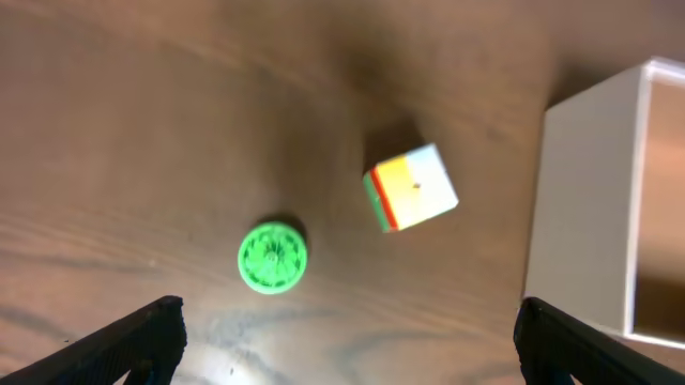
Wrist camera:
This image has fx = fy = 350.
Operator: A graduated filter darkens the photo progressively toward its top edge. Which of the multicoloured cube near <408, 185> or the green round toy gets darkened more?
Robot: the multicoloured cube
Operator: Sliding a ruler held flat across the picture from its top edge downward, which of the multicoloured cube near <408, 185> or the green round toy does the ruler reach first?
Robot: the multicoloured cube
Operator: If the green round toy were reflected across the gripper in the camera view, which side of the gripper would it end up on, left or right?
Robot: right
Operator: If a vertical line swept across the image from right to left, which would it hit last: the green round toy or the multicoloured cube near <408, 185>?
Robot: the green round toy
